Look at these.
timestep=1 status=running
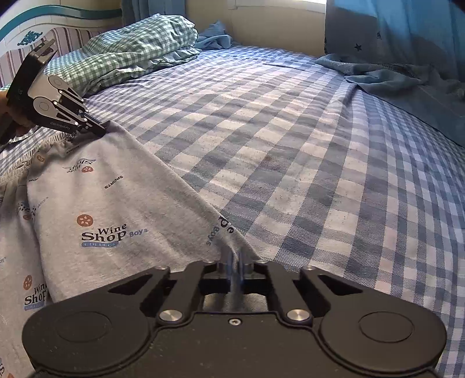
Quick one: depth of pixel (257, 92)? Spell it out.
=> sixteen inches
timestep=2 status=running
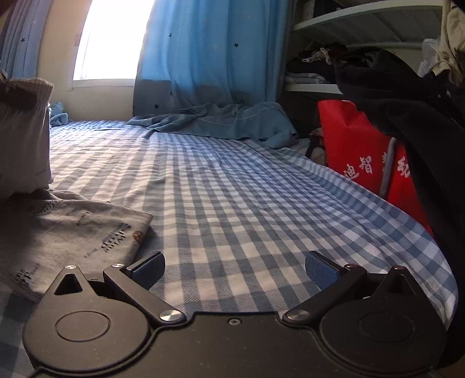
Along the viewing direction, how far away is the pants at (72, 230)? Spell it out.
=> eight inches
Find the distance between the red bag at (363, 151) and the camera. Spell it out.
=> nineteen inches
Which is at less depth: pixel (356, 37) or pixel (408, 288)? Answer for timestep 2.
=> pixel (408, 288)
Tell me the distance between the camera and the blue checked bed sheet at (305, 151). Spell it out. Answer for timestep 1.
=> ten inches
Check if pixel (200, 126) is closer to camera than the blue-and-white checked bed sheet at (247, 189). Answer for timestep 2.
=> no
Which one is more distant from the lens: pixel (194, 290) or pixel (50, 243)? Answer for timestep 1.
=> pixel (50, 243)
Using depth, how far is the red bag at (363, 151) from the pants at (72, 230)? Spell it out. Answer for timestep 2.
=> twenty-four inches
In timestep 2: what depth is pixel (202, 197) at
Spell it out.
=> fifteen inches
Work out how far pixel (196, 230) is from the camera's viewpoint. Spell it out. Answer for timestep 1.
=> seven inches
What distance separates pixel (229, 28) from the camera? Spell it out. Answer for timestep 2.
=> forty-four inches
